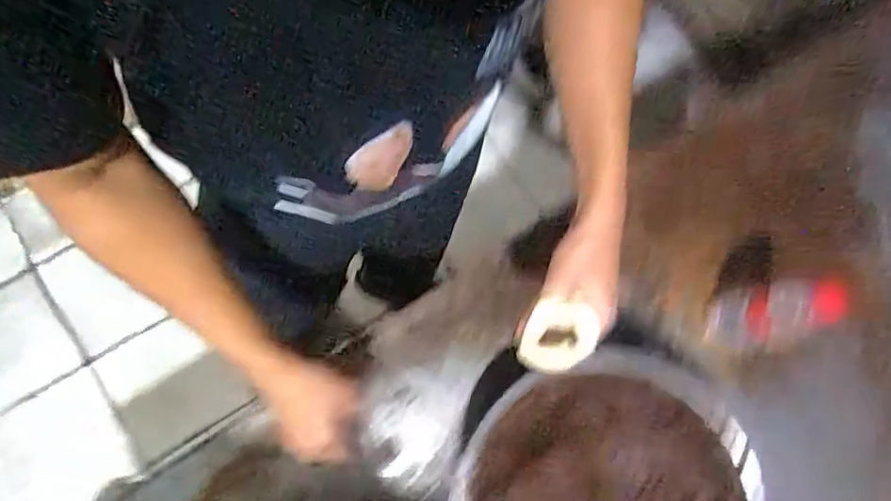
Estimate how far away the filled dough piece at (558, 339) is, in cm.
53.7
